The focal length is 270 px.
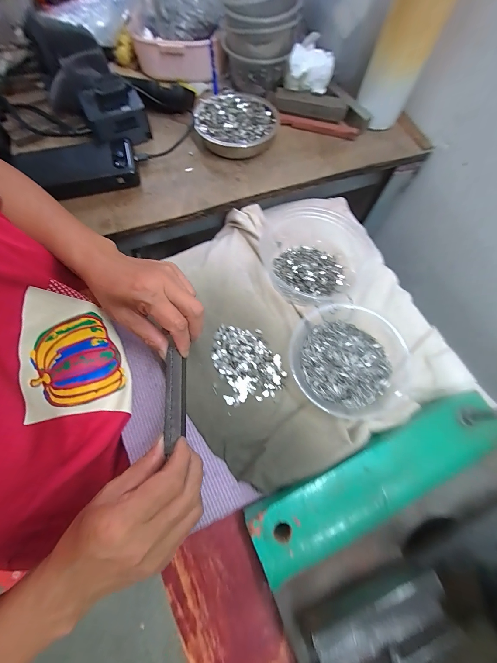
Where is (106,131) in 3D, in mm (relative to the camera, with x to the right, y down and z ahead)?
(-201, -285, 385)

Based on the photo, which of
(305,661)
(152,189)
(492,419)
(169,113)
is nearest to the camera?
(305,661)

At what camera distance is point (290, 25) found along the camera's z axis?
35.7 cm

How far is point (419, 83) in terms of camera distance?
1.254ft

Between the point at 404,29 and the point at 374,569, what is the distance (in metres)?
0.61

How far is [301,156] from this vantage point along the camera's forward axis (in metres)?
0.42

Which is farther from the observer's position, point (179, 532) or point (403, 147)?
point (403, 147)

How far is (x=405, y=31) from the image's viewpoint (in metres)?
0.36

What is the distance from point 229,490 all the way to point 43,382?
0.20 m

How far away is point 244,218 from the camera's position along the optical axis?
38.4cm

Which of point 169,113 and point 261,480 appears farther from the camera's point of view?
point 169,113

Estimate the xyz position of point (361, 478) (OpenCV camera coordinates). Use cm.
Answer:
(9.9, 12.8, 23.7)

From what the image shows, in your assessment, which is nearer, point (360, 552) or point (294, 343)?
point (360, 552)

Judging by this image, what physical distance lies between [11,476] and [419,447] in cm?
33.5

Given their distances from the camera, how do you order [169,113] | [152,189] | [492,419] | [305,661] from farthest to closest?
1. [169,113]
2. [152,189]
3. [492,419]
4. [305,661]

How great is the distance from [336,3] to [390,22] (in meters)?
0.10

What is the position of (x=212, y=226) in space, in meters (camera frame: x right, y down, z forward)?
(-0.057, -0.165, 0.424)

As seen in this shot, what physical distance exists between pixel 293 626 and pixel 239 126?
0.55m

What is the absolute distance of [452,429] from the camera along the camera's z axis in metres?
0.25

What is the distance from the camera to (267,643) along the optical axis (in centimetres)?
23.9

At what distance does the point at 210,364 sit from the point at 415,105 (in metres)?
0.48

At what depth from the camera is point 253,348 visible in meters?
0.32

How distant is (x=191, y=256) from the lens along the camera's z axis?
37.5 centimetres
